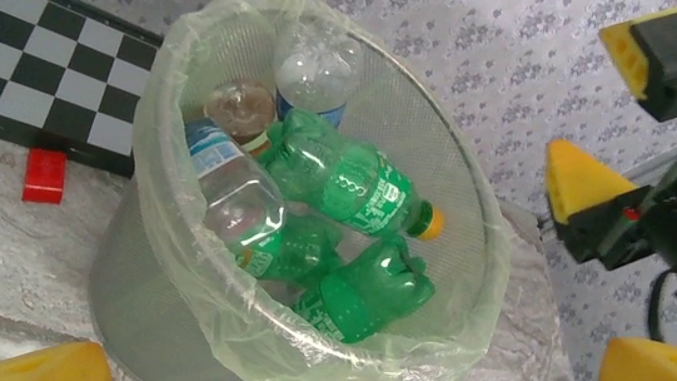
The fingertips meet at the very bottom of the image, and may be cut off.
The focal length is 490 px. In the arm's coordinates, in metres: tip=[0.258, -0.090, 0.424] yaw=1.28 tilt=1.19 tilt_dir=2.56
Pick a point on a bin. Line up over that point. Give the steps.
Bin: at (446, 153)
Going straight down, the gripper lands: below the image
Gap right in the image ≈ 0.198 m
Gap up in the image ≈ 0.247 m
Image right, in the arm's axes = (cos(yaw), sin(yaw)) = (cos(1.28), sin(1.28)) = (0.287, 0.958)
Image up, in the arm's axes = (-sin(yaw), cos(yaw)) = (-0.958, 0.287)
Move = gap right * image right + gap up * image up = 0.198 * (0.287, 0.958) + 0.247 * (-0.958, 0.287) = (-0.180, 0.261) m
Goal = tip + move = (0.258, -0.090) + (-0.180, 0.261) = (0.078, 0.171) m
Length of the move = sqrt((-0.180)^2 + 0.261^2) = 0.317 m
Already lined up (within 0.02 m)? 0.317 >= 0.02, so no
